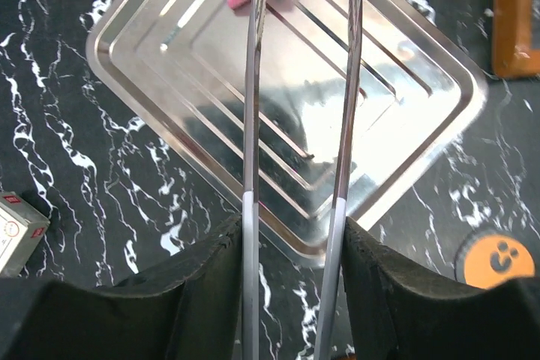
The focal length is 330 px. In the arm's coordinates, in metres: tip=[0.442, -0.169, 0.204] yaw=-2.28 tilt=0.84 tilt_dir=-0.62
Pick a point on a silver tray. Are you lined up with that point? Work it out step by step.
Silver tray: at (167, 44)
Going straight down, the gripper lands at: (313, 192)
Offset right in the image ≈ -0.154 m
Offset up in the image ≈ 0.154 m
Image right, in the arm's axes = (cos(yaw), sin(yaw)) = (cos(-2.28), sin(-2.28)) = (-0.651, -0.759)
Image up, in the arm's axes = (-sin(yaw), cos(yaw)) = (0.759, -0.651)
Move = offset right × image right + offset up × image up = -0.154 × (-0.651, -0.759) + 0.154 × (0.759, -0.651) = (0.217, 0.017) m
Goal = tip + move = (0.442, -0.169) + (0.217, 0.017) = (0.659, -0.152) m
Distance to move = √(0.217² + 0.017²) = 0.218 m
Lined up (within 0.02 m)? 0.218 ≥ 0.02, so no
